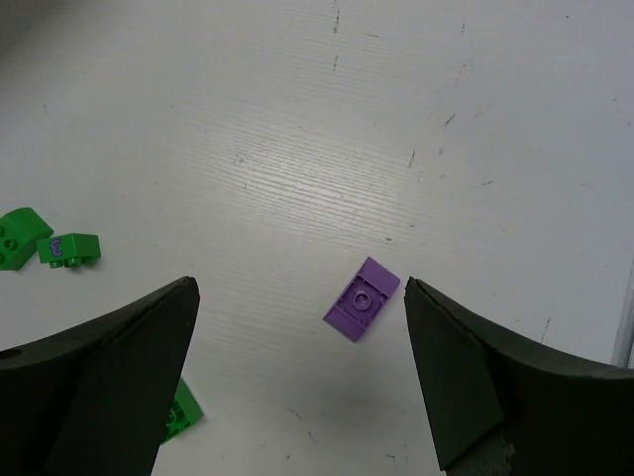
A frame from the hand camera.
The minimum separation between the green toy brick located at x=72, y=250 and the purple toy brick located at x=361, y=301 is 0.20 m.
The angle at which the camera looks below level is 85 deg.
